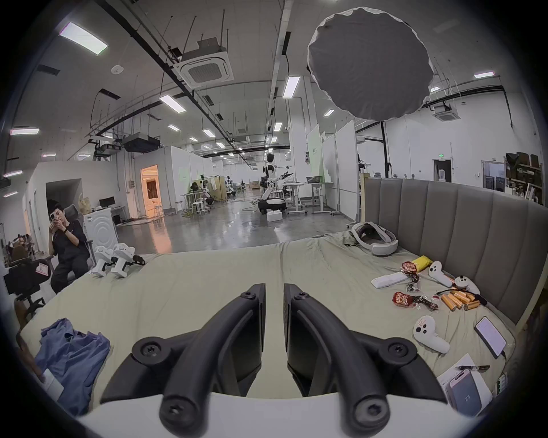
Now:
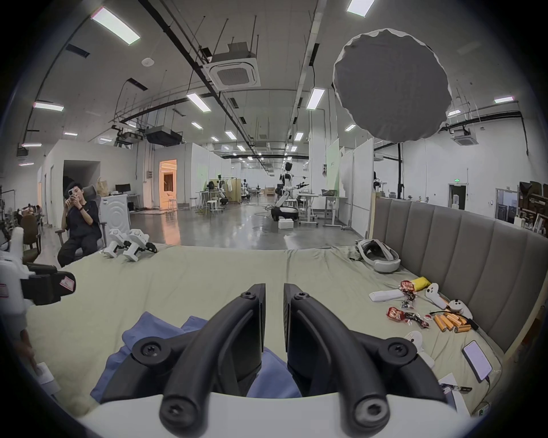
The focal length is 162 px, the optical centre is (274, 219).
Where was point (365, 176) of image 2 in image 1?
[349, 159]
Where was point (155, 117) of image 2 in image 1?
[130, 125]
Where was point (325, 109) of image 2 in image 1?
[302, 96]
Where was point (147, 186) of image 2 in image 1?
[131, 197]
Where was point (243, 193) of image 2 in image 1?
[228, 190]
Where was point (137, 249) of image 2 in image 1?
[125, 264]
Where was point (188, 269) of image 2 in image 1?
[178, 278]
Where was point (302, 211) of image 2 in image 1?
[290, 201]
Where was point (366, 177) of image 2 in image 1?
[350, 160]
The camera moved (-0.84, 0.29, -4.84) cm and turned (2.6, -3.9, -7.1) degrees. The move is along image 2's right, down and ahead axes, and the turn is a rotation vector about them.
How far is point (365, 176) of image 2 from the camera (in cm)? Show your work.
In image 1: (349, 159)
Lens distortion: too large to triangulate
Depth ~ 251.6 cm
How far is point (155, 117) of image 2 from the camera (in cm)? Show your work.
In image 1: (130, 125)
Lens distortion: too large to triangulate
Depth ~ 478.8 cm
